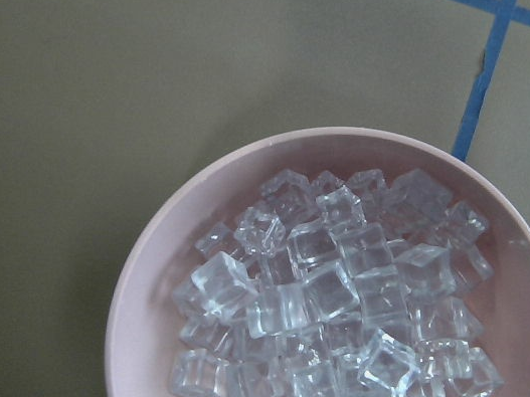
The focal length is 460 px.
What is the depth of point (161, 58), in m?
0.295
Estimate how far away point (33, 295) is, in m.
0.294
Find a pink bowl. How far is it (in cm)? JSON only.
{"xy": [517, 306], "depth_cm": 23.2}
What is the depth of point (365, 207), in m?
0.243
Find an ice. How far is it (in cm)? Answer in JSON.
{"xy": [224, 285], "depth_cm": 22.2}
